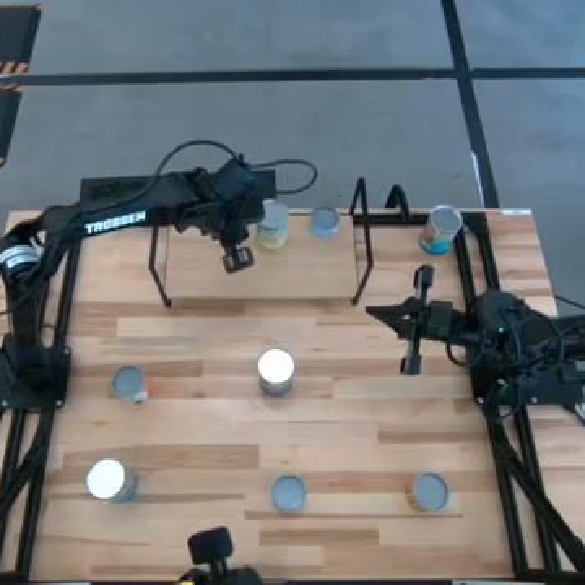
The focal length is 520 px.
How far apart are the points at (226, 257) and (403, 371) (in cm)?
36.7
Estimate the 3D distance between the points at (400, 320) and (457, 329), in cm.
9.0
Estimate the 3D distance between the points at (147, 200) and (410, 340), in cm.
47.2
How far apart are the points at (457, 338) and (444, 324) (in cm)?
7.9
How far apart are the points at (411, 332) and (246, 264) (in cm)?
31.0
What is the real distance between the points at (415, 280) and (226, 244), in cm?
34.4
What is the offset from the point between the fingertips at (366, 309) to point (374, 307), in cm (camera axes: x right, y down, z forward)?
1.2, -0.3, -0.7
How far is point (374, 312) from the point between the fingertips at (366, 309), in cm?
1.5
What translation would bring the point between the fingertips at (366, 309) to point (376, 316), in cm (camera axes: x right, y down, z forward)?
1.4, 1.0, -0.9
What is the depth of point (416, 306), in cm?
84.4
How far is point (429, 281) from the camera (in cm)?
84.1
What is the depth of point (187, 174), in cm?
83.5
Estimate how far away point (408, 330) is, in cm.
82.9
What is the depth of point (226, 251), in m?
0.947
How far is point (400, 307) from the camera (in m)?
0.849
